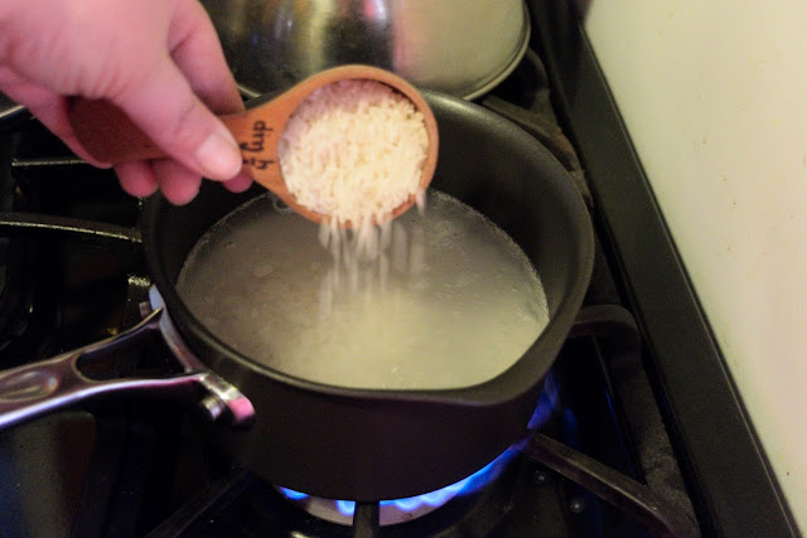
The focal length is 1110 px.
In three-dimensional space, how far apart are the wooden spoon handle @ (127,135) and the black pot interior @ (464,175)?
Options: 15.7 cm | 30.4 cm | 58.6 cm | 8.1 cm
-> 15.7 cm
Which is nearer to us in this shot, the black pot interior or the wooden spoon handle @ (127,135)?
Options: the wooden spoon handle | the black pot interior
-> the wooden spoon handle
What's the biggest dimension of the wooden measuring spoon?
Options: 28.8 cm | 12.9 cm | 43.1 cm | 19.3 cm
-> 12.9 cm
